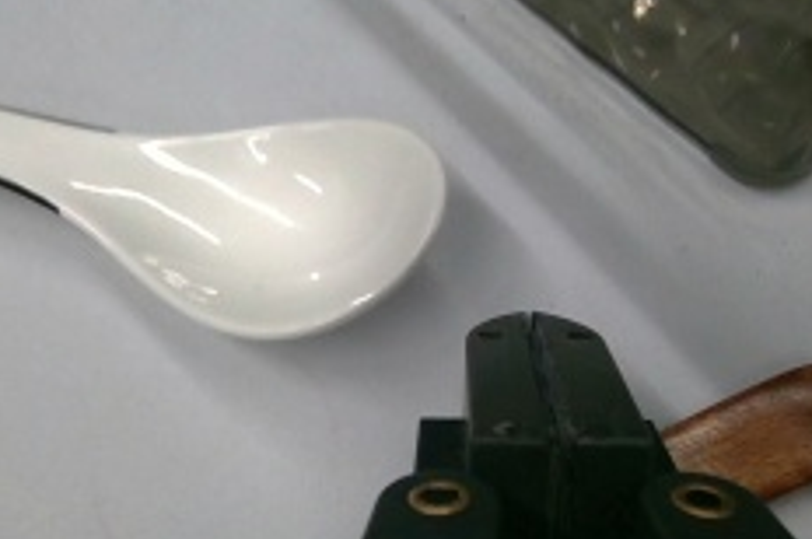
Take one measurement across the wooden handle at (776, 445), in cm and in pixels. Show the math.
Physical size ≈ 1.5 cm
Edges: (751, 390), (796, 489)
Size in the image = √((796 - 751)² + (489 - 390)²) = 109 px
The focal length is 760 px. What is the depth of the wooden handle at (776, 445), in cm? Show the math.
Depth = focal length × physical size / size in the image = 760 × 1.5 / 109 = 10.5 cm
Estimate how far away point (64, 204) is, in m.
0.128
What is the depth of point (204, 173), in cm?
12.8
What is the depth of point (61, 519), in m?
0.116
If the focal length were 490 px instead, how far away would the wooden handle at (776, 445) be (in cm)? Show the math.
Depth = focal length × physical size / size in the image = 490 × 1.5 / 109 = 6.7 cm
